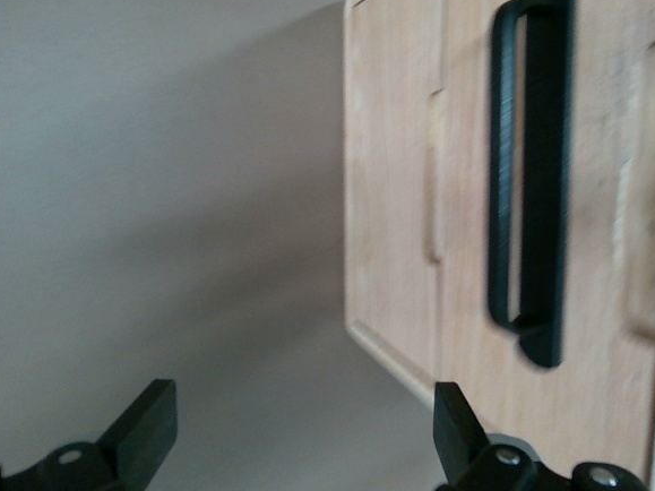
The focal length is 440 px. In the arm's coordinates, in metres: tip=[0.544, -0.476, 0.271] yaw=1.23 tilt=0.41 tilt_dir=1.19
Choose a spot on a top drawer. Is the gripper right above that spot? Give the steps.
Top drawer: pixel (513, 174)
Spot straight below the gripper: (202, 231)
Offset right in the picture ≈ 0.125 m
Offset up in the picture ≈ 0.066 m
Picture right, in the arm's axes = (cos(yaw), sin(yaw)) = (cos(1.23), sin(1.23)) = (0.334, 0.942)
Picture up, in the arm's axes = (-sin(yaw), cos(yaw)) = (-0.942, 0.334)
Move = offset right × picture right + offset up × picture up = 0.125 × (0.334, 0.942) + 0.066 × (-0.942, 0.334) = (-0.020, 0.140) m
Goal = tip + move = (0.544, -0.476) + (-0.020, 0.140) = (0.524, -0.336) m
Distance to move = √((-0.020)² + 0.140²) = 0.141 m
Lined up (within 0.02 m)? 0.141 ≥ 0.02, so no
